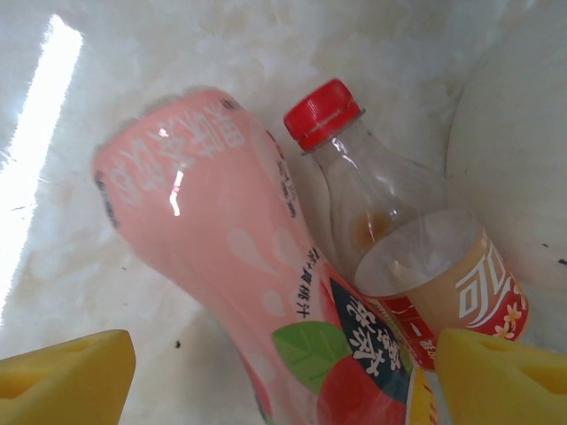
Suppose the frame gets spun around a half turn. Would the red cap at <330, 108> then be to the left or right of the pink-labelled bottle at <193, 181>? Left
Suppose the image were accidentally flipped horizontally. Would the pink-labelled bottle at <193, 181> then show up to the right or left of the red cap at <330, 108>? Right
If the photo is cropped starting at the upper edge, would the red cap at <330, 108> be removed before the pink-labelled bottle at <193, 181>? Yes
